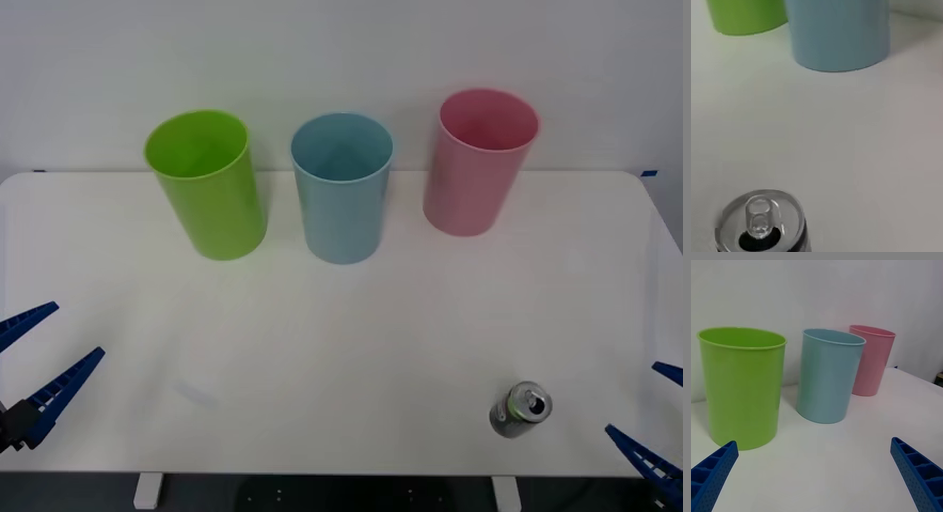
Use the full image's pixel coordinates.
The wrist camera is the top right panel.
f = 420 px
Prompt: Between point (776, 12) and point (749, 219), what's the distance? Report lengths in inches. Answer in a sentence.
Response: The estimated distance from point (749, 219) to point (776, 12) is 21.4 in.

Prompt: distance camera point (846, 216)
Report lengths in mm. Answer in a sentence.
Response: The distance between the lens and point (846, 216) is 372 mm.

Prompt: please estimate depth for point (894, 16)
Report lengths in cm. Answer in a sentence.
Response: The camera is separated from point (894, 16) by 73.8 cm.

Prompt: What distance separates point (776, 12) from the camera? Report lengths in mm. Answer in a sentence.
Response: In camera coordinates, point (776, 12) has a depth of 722 mm.

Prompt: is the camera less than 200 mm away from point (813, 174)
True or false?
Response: False.

